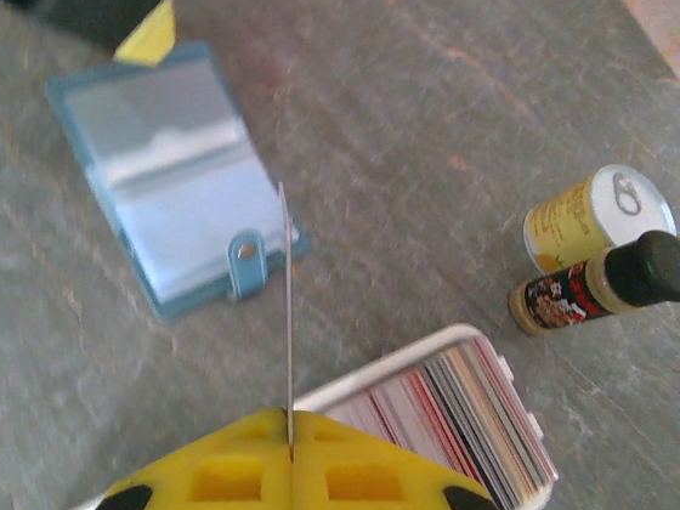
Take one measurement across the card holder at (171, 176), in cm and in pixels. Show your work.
Physical span ≈ 10.3 cm
Edges: (102, 211), (250, 139)
Apparent span = √((250 - 102)² + (211 - 139)²) = 165 px
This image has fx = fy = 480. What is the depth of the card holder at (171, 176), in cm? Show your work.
Depth = focal length · physical span / apparent span = 480 · 10.3 / 165 = 30.0 cm
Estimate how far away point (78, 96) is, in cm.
28.7
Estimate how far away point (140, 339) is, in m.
0.260
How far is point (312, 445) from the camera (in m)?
0.076
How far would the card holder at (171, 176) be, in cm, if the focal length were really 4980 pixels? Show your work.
Depth = focal length · physical span / apparent span = 4980 · 10.3 / 165 = 310.9 cm
